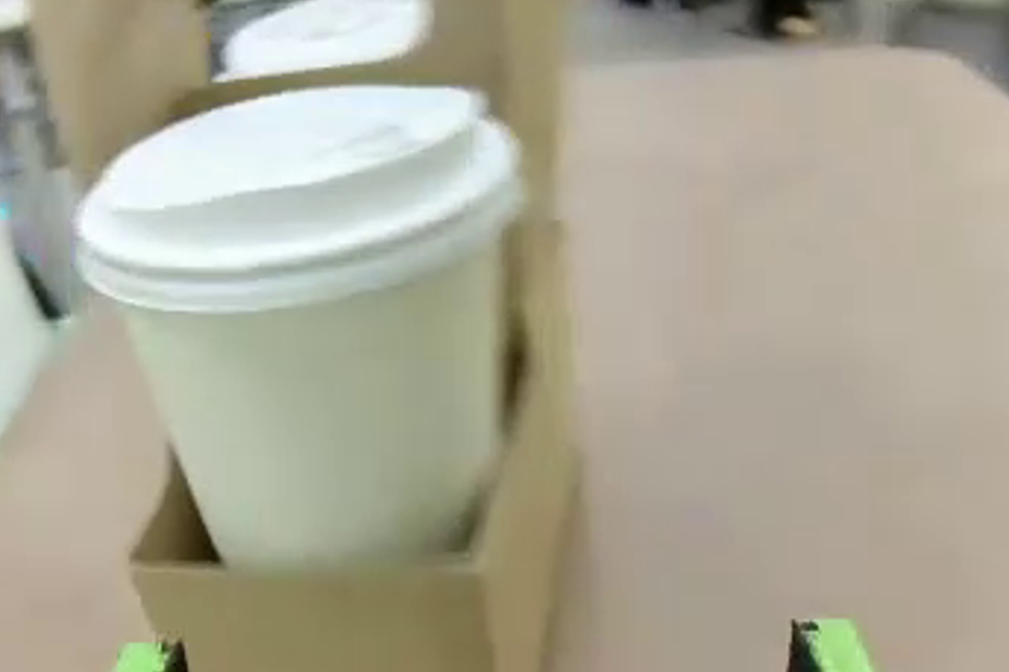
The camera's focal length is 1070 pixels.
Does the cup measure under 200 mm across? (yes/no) Yes
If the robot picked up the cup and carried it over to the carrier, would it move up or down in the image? Down
